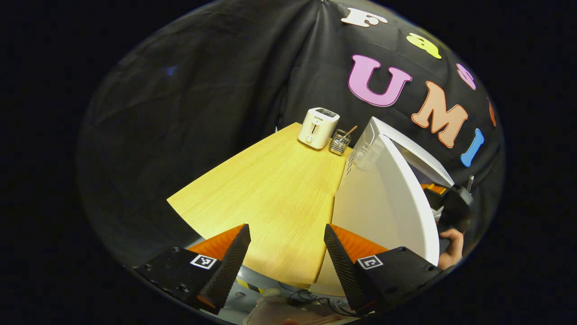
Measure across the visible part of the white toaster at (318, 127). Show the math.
Physical size ≈ 13.3 cm
Endpoints: (303, 121), (332, 134)
Apparent size = √((332 − 303)² + (134 − 121)²) = 32 px
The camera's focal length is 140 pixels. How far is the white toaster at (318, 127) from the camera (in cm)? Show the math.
Distance from the camera = focal length × physical size / apparent size = 140 × 13.3 / 32 = 58.2 cm
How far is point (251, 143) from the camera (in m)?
0.757
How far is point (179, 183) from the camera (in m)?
0.417
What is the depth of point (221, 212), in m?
0.272
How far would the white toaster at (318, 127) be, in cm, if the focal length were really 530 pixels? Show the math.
Distance from the camera = focal length × physical size / apparent size = 530 × 13.3 / 32 = 220.3 cm
